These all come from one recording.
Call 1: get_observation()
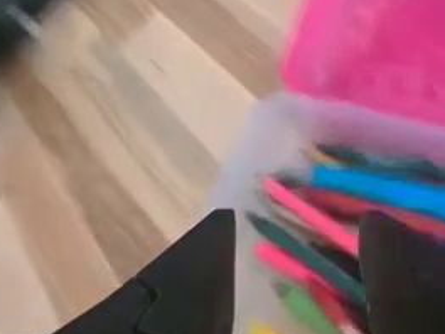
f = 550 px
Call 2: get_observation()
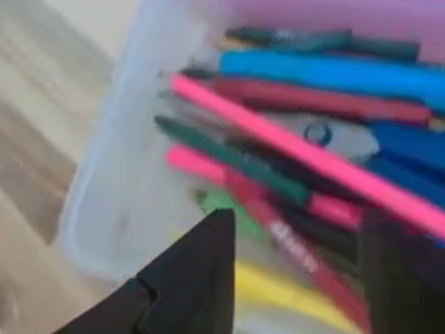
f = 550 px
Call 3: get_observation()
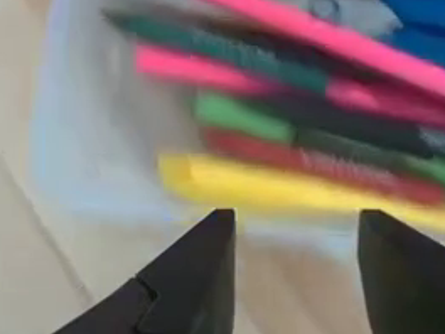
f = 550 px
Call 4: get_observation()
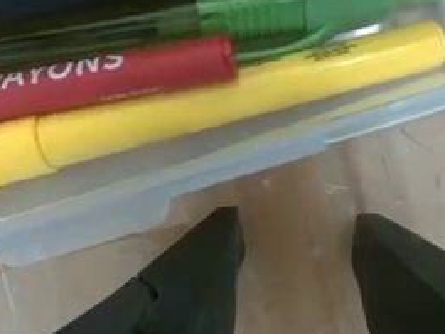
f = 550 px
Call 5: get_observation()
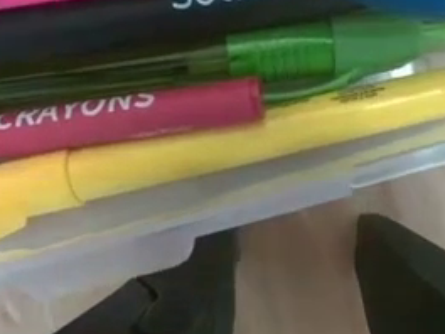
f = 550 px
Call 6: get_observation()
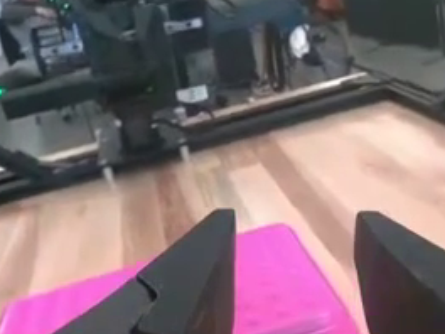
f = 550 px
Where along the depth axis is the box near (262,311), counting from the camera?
31.2 centimetres.

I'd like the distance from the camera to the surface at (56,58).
57.3 centimetres.

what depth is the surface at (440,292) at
7.0 centimetres.

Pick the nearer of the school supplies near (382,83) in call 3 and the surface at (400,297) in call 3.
The surface at (400,297) in call 3.

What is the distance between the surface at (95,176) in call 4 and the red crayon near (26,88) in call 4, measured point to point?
2.2 centimetres.

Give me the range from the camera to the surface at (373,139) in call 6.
66.6 centimetres.

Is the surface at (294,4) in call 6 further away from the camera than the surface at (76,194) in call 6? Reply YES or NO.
YES.

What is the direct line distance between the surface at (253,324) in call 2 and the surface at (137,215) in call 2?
7.3 centimetres.

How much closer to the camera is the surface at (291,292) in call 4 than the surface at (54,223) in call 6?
53.9 centimetres.

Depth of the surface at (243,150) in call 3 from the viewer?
18.4 centimetres.

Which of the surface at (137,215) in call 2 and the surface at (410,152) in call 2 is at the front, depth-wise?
The surface at (410,152) in call 2.

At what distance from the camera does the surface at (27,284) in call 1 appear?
35.2 centimetres.

